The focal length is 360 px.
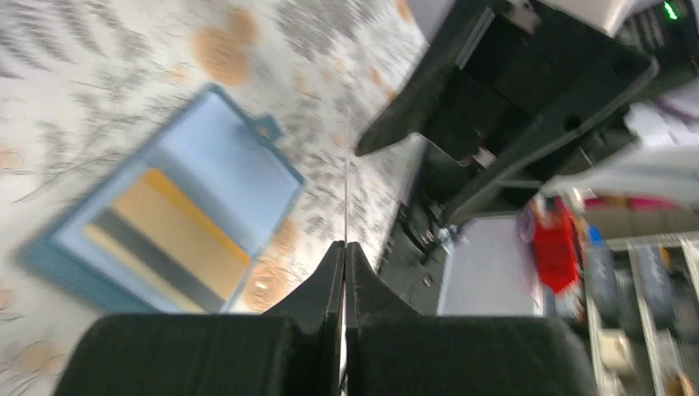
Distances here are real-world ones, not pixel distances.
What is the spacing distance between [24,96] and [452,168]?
0.392 meters

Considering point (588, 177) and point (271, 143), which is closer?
point (271, 143)

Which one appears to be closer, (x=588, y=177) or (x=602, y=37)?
(x=602, y=37)

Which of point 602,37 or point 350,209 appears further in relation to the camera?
point 350,209

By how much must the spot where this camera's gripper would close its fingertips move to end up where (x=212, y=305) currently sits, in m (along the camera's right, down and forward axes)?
(-0.080, 0.043, 0.060)

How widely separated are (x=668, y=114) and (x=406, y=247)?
272 millimetres

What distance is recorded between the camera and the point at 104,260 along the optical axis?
171 mm

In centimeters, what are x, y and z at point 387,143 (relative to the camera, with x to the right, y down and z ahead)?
(2.2, -3.5, 21.0)

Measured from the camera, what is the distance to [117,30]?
20.9 cm

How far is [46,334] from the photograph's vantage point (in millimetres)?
161

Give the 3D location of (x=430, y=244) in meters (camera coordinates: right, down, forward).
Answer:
(0.097, 0.052, 0.433)

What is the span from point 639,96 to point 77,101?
34.3cm

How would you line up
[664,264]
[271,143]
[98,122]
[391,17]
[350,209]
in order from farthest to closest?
[664,264]
[391,17]
[350,209]
[271,143]
[98,122]

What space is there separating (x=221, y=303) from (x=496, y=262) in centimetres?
53.6

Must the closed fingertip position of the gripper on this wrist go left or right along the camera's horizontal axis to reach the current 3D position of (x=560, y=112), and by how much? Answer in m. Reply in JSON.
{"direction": "right", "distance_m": 0.106}

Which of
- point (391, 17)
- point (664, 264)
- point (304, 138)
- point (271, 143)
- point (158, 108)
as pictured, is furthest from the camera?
point (664, 264)

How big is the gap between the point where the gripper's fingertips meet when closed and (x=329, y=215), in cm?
17.3

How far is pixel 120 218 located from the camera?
181 millimetres

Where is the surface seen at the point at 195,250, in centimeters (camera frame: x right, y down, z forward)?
(-9.3, 2.9, 21.0)

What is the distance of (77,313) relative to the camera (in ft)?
0.560

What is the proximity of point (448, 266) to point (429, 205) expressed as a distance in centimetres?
9.5

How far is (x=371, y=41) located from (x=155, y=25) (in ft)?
0.889

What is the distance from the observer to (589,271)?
3637 millimetres

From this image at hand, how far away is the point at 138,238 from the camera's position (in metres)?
0.186

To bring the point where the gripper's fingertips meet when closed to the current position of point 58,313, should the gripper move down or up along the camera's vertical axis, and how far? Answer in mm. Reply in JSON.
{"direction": "down", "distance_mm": 34}

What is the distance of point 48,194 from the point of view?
171 millimetres

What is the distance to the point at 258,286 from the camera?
0.826 ft
